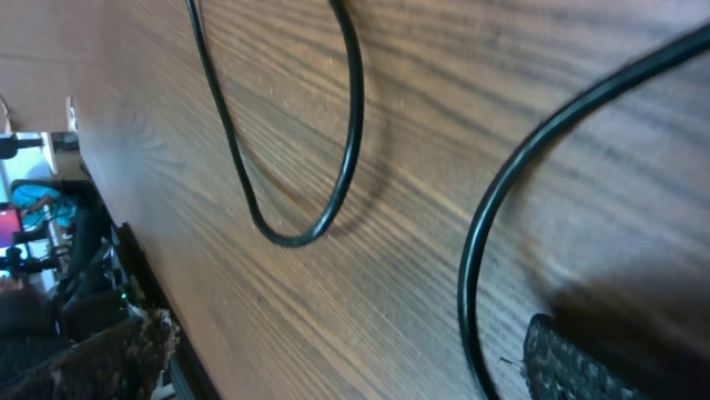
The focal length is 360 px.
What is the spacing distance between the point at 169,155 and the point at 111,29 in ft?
0.666

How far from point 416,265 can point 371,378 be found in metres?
0.067

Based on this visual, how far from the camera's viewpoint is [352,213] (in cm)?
15.5

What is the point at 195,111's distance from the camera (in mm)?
263

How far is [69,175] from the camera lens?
133.07 inches

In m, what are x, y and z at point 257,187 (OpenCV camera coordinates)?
(-0.055, -0.006, 0.212)

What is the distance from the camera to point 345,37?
134mm

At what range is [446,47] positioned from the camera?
0.360ft

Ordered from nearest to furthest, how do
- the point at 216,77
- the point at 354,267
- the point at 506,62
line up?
the point at 506,62 < the point at 354,267 < the point at 216,77

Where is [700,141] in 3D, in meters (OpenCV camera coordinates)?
(0.071, -0.011, 0.072)

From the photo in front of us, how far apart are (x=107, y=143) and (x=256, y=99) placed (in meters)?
0.470

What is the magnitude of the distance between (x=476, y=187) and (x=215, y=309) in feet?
0.878

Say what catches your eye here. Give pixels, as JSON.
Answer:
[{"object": "thin cable", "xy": [358, 122]}]

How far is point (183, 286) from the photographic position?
1.200 feet

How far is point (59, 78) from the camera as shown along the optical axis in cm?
73.3

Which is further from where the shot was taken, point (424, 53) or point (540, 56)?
point (424, 53)

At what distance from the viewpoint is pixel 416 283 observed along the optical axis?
0.134 meters
